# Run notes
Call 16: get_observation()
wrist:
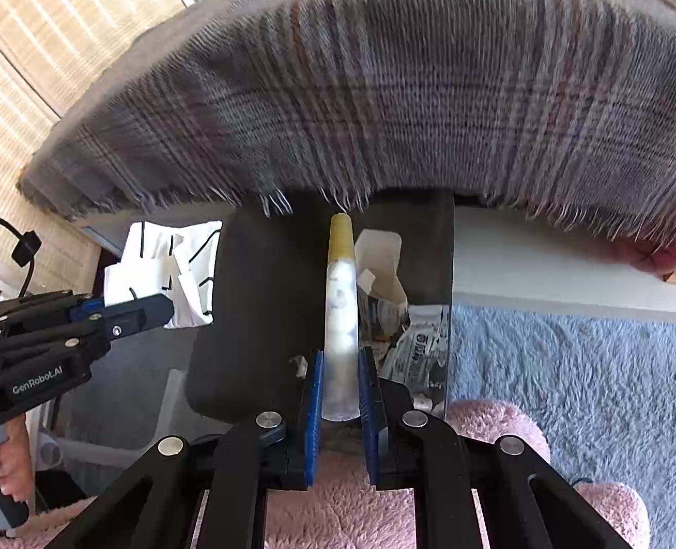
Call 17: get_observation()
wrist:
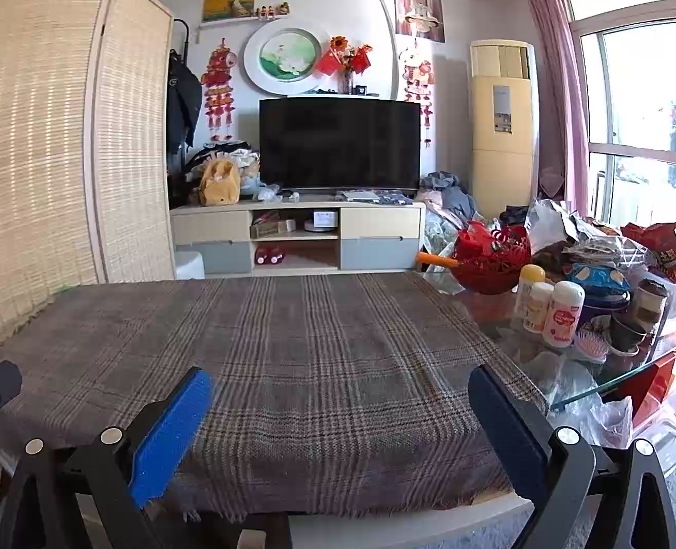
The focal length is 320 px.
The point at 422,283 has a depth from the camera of seven hundred eleven millimetres.
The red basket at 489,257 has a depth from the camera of six hundred eight millimetres.
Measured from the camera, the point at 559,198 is one thousand seven hundred twenty-one millimetres away.
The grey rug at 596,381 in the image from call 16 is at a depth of three hundred one millimetres.
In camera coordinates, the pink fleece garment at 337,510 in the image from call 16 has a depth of one hundred eighty-four millimetres.
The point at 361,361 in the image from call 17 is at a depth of four hundred thirty-one millimetres.
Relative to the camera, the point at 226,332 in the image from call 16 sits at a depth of two hundred thirty-three millimetres.
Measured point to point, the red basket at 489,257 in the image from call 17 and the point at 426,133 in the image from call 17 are one thousand eight hundred forty-one millimetres apart.
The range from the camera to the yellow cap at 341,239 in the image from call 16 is one hundred fifty-eight millimetres.
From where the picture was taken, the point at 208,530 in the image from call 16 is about forty millimetres away.
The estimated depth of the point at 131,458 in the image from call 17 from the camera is fifty-eight millimetres.
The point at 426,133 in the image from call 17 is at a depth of two thousand one hundred sixteen millimetres.
